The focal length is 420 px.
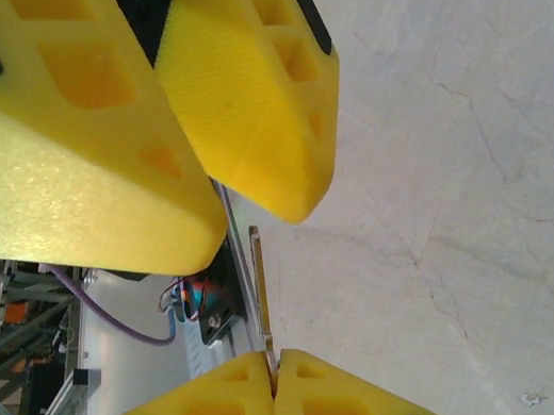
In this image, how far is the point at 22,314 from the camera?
3.08 meters

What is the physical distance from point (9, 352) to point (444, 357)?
3626mm

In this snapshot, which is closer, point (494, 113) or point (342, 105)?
point (494, 113)

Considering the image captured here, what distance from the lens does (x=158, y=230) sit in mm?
60

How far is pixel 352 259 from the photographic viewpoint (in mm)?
295

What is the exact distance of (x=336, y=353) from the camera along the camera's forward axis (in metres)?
0.29

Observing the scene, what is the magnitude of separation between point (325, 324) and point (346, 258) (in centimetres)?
5.0

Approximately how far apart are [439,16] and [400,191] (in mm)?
120

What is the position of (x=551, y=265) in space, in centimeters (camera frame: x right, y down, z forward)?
(12.6, 2.7, 19.3)

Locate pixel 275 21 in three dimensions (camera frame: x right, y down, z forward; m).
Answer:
(0.000, -0.042, 0.095)

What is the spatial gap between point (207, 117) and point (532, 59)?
0.20 metres

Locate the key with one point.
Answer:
(262,302)

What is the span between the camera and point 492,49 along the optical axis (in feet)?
0.80

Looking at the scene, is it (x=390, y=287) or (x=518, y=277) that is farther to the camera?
(x=390, y=287)

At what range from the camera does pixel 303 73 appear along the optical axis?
9.5cm

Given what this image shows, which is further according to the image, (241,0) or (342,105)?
(342,105)

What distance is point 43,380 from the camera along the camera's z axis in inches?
109.88

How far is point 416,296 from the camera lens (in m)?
0.25
